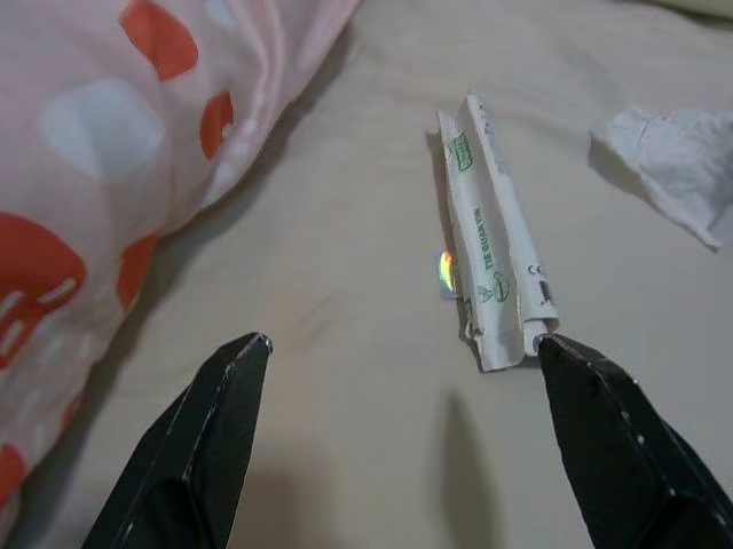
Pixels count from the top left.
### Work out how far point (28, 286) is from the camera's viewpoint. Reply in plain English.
10.6 cm or so.

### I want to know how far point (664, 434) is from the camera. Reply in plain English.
Looks like 7.4 cm.

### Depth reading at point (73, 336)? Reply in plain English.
I'd say 12.4 cm.

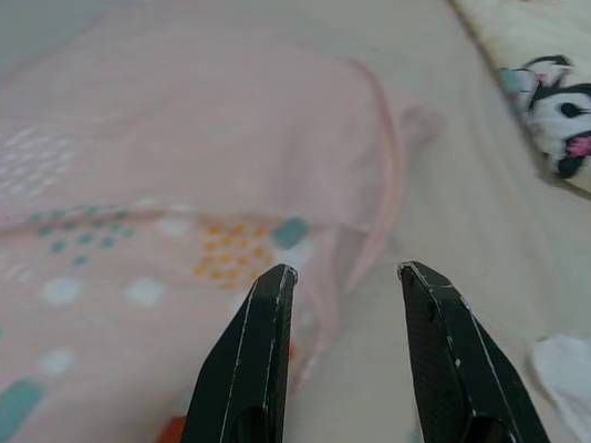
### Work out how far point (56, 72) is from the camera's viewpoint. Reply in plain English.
37.4 cm or so.

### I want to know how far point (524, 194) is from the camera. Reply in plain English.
Looks like 46.9 cm.

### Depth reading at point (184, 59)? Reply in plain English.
I'd say 39.8 cm.

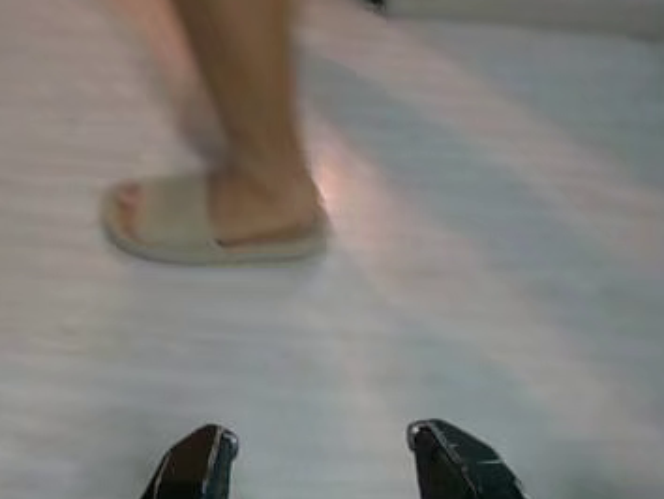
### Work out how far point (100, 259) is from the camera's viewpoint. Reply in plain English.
87.1 cm or so.

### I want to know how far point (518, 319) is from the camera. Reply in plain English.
Looks like 90.1 cm.

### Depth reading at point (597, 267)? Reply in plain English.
I'd say 95.3 cm.

